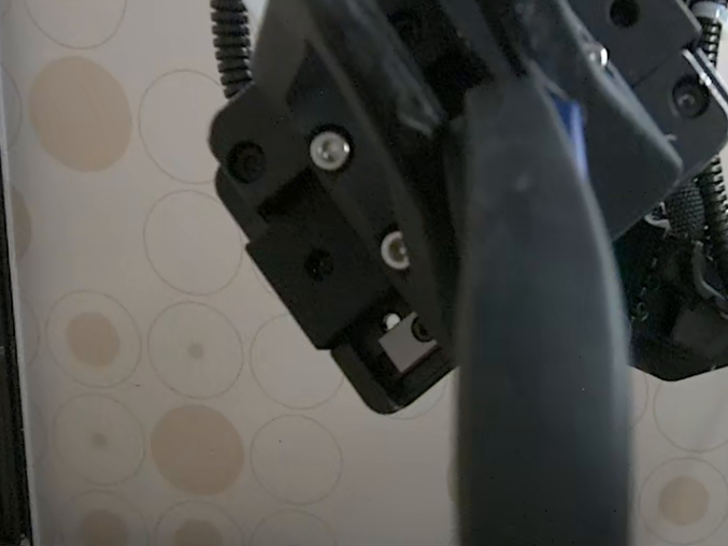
How far back from the lens is pixel (24, 40)?
822 millimeters
Find the distance between pixel (310, 276) and the camera.
159 millimeters
does pixel (112, 282) sit further than 300 millimeters away from the lens
yep
So how far away from us is pixel (97, 455) in this picture?
902 millimeters
Camera-to-pixel (109, 514) range?
914 millimeters
From where this photo was taken, how far away is pixel (140, 84)?
803 millimeters
Where along the depth axis is pixel (153, 190), counting from the camera?
823 millimeters
I'm wondering how far pixel (140, 84) is from pixel (310, 276).
696 millimeters
